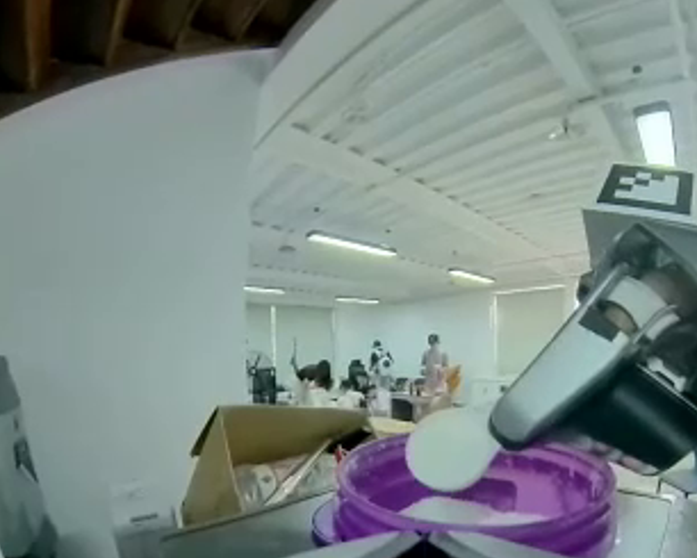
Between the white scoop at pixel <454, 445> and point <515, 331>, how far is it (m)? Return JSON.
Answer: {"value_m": 4.86}
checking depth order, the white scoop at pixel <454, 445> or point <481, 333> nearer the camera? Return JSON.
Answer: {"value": "white scoop at pixel <454, 445>"}
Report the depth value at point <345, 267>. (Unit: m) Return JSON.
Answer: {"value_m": 4.66}
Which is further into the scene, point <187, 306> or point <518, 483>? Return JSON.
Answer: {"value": "point <187, 306>"}
